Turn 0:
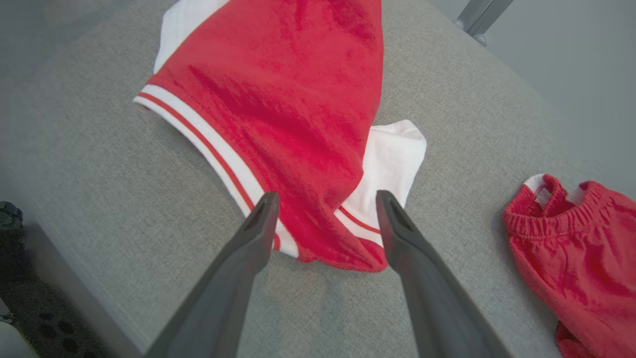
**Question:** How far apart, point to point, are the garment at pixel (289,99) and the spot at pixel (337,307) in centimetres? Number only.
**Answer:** 13.7

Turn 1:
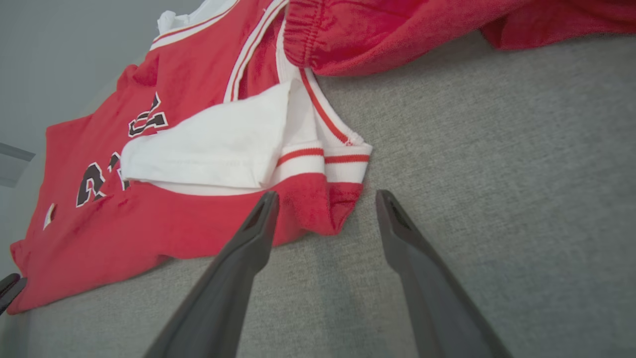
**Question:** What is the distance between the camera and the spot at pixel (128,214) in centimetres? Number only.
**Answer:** 17.5

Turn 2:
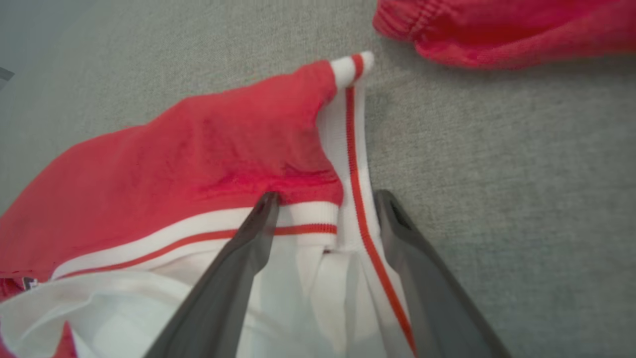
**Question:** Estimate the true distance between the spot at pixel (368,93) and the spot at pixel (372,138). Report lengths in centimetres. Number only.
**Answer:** 1.9

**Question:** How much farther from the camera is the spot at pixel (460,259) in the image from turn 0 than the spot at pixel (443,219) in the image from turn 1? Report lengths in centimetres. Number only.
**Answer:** 8.2

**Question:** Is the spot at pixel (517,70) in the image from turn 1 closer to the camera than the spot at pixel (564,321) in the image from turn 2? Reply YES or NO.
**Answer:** NO.

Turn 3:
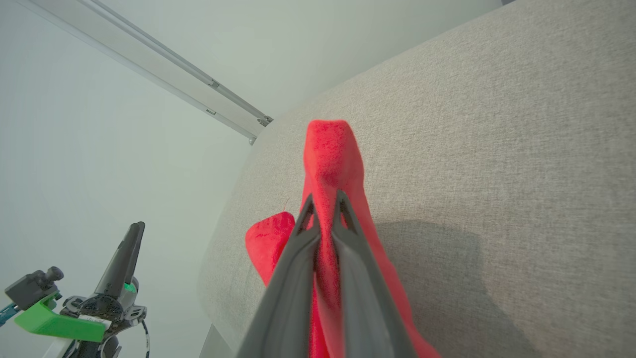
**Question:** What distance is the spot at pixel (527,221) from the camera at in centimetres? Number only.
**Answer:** 14.3

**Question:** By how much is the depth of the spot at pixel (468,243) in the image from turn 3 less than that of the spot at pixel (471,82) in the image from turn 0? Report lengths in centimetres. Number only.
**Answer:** 9.9

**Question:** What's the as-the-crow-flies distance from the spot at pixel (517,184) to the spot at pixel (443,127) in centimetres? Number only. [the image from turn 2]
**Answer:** 2.9

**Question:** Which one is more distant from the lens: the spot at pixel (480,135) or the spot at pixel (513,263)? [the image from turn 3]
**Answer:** spot at pixel (480,135)

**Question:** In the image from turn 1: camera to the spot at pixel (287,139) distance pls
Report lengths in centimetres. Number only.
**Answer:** 11.5

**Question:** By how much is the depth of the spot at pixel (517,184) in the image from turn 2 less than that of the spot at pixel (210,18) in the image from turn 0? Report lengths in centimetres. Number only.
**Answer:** 9.4

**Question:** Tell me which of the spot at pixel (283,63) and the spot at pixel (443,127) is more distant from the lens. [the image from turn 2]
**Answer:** spot at pixel (283,63)

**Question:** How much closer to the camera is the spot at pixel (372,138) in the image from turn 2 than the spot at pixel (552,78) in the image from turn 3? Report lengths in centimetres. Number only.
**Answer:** 6.9

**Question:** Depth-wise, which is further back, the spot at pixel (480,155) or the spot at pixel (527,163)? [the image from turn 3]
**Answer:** spot at pixel (480,155)

